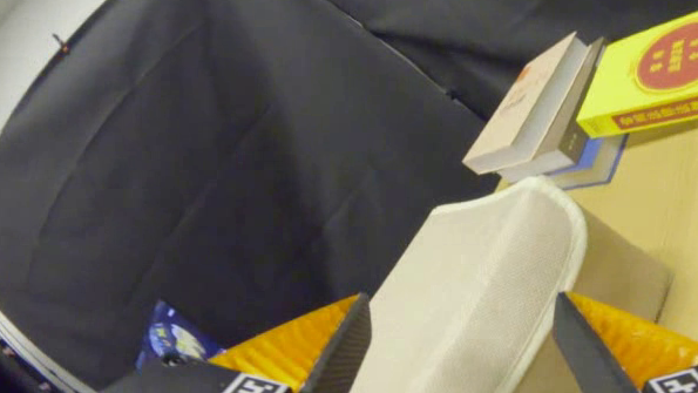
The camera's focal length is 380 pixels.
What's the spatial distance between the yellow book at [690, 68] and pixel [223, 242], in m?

1.206 meters

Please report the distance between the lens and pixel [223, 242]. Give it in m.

1.138 meters

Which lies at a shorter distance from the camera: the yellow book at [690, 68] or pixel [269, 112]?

the yellow book at [690, 68]

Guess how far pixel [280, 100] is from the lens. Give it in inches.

45.2 inches

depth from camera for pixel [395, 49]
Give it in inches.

41.7 inches

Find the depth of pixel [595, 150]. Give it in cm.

40.6 centimeters

